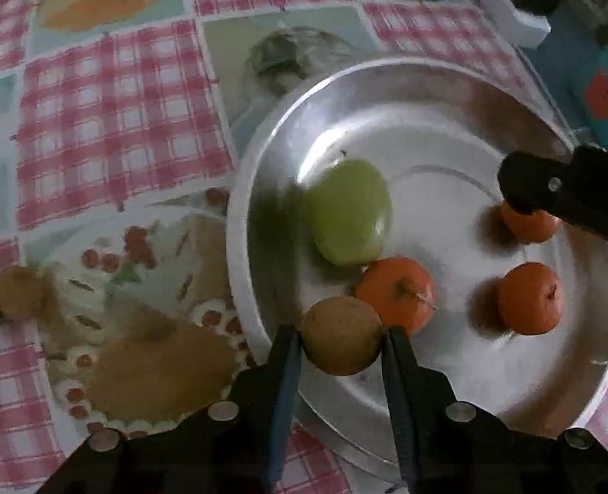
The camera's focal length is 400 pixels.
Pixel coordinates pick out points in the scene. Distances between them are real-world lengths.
[request] For the log: distance between point (223, 176) and point (291, 386)? Reply in plain English.
[reply] distance from point (223, 176) to point (291, 386) is roughly 0.129 m
[request] Which of point (223, 176) and the brown fruit at pixel (341, 336) is the camera farther from? Reply in plain English.
[reply] Depth comparison of point (223, 176) and the brown fruit at pixel (341, 336): the farther is point (223, 176).
[request] does point (316, 435) sit closer to the lens than point (451, 301) does
(yes/no)
[reply] yes
